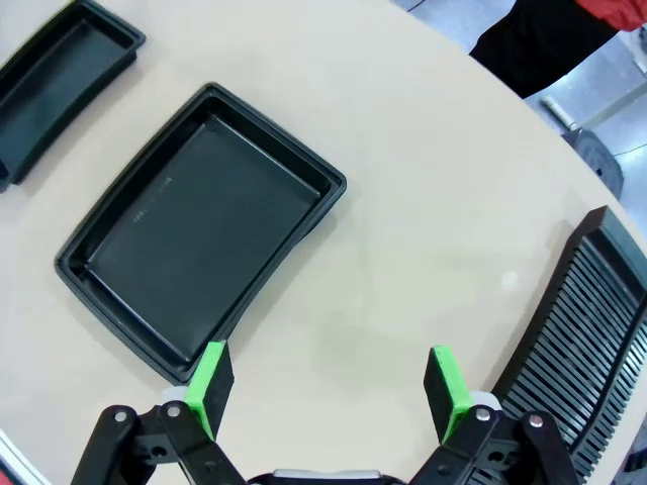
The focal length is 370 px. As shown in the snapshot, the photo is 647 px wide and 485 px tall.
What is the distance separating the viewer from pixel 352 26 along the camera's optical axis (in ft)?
1.034

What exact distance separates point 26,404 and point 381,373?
0.311 m

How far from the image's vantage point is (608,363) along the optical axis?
27.4cm

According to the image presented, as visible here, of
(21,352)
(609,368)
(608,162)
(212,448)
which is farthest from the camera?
(608,162)

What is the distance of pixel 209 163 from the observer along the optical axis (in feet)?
0.892

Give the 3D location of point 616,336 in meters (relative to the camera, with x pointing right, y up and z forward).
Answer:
(0.305, -0.088, 0.280)

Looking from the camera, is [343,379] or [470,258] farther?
[470,258]

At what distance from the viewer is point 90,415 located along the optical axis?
0.748 ft

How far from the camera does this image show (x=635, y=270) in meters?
0.269

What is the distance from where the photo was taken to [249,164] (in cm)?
27.6

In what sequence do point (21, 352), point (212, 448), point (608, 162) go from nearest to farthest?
point (212, 448) < point (21, 352) < point (608, 162)

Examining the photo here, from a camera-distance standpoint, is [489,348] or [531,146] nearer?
[489,348]

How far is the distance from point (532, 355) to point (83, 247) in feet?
1.214

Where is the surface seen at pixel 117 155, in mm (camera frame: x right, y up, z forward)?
(-173, 82, 264)

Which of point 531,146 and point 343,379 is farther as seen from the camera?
point 531,146

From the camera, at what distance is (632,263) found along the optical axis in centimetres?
26.9

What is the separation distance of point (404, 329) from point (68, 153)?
0.328 metres

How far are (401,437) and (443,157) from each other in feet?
0.794

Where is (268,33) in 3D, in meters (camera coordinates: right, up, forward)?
(-0.052, 0.210, 0.300)

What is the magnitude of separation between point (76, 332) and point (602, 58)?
277.5 cm

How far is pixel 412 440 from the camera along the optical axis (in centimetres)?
26.1

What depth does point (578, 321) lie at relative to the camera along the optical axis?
27.5 cm

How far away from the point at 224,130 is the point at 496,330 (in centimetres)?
28.7
